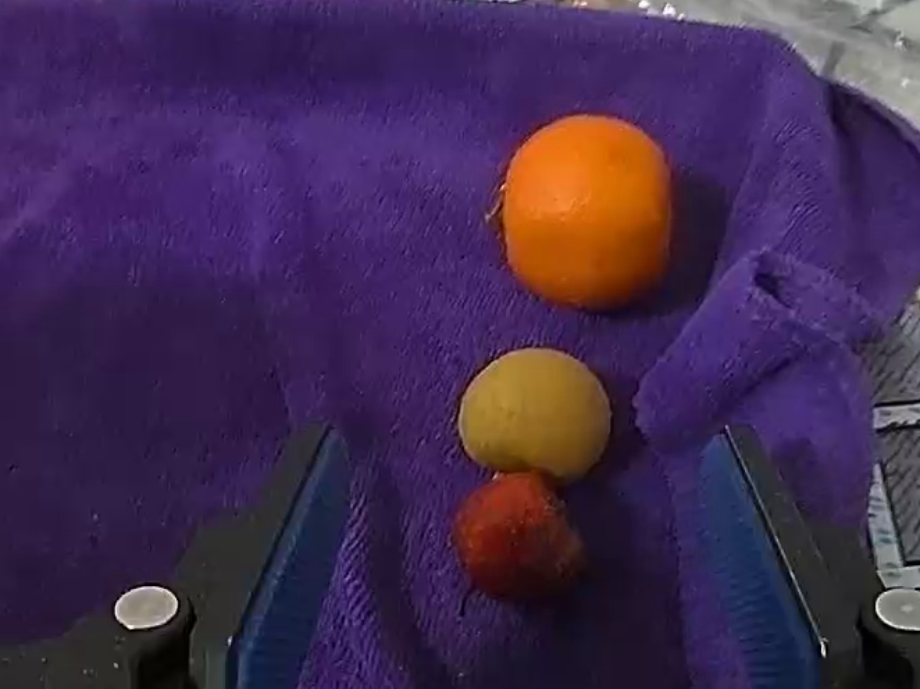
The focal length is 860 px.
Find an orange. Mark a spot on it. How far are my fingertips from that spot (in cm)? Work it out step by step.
Where the fingertips would meet: pixel (532, 462), depth ≈ 12.9 cm
Orange: pixel (589, 179), depth ≈ 17.2 cm
Forward = object depth − fingertip depth = 17.2 − 12.9 = 4.3 cm
Right of the fingertips ≈ 1.2 cm
Down from the fingertips ≈ -4.6 cm
Distance = √(forward² + right² + down²) = √(4.3² + 1.2² + (-4.6)²) = 6.4 cm
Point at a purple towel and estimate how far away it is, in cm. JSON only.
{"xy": [196, 224], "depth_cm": 21.4}
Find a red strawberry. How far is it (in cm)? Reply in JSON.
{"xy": [520, 550], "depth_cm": 13.3}
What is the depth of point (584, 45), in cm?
22.3
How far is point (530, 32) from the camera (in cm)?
22.6
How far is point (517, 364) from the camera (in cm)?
15.6
